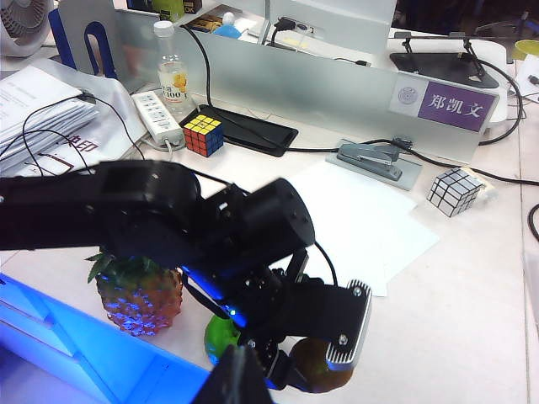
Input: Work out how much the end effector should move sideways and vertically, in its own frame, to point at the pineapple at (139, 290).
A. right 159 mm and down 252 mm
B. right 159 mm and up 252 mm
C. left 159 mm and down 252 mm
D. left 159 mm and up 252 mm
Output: C. left 159 mm and down 252 mm
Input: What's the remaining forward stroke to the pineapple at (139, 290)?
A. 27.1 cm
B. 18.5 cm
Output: A. 27.1 cm
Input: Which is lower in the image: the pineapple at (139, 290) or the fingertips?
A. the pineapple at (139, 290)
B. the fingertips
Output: B. the fingertips
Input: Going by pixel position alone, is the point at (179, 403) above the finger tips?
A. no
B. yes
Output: A. no
